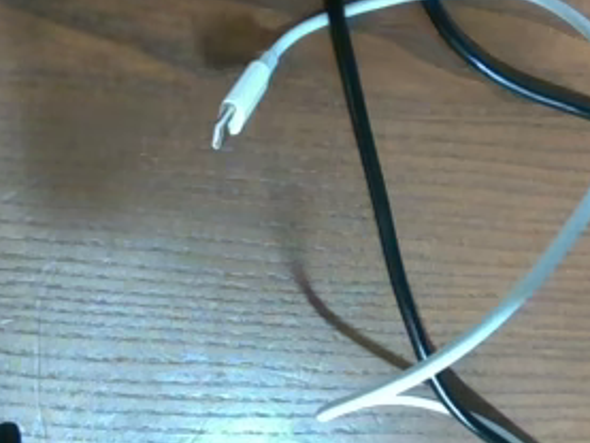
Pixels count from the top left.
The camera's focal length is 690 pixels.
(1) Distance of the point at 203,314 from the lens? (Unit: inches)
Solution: 7.4in.
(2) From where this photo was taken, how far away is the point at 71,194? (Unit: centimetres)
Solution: 17.8cm.
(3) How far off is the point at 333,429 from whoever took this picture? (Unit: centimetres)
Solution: 19.8cm.
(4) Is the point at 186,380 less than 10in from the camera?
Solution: Yep.
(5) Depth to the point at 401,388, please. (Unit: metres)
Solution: 0.199m.
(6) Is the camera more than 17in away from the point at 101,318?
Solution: Nope.
